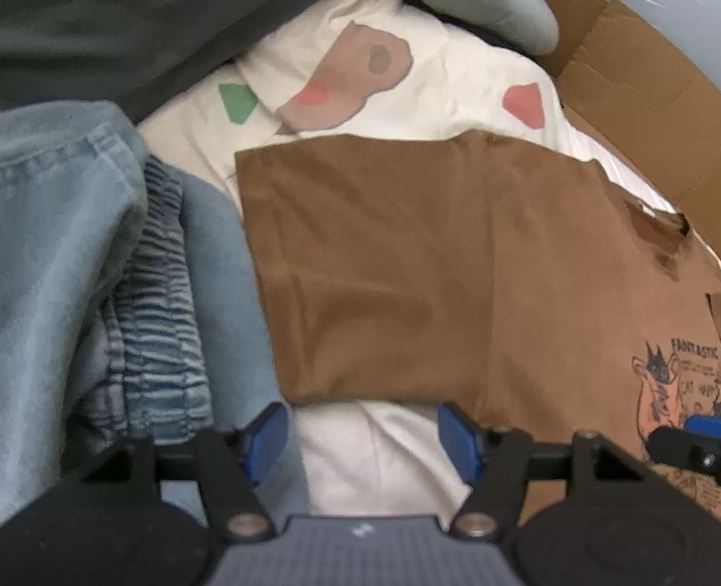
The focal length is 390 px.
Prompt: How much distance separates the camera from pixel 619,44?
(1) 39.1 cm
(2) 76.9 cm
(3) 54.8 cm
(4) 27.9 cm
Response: 1

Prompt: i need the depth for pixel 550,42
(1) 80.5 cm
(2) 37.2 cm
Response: 2

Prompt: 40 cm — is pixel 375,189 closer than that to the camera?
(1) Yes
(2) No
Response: 1

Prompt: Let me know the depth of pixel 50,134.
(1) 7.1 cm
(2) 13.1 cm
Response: 2

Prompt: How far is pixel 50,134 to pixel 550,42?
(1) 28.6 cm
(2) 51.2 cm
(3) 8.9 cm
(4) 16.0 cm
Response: 2

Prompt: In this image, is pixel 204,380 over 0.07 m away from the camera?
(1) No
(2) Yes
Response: 2

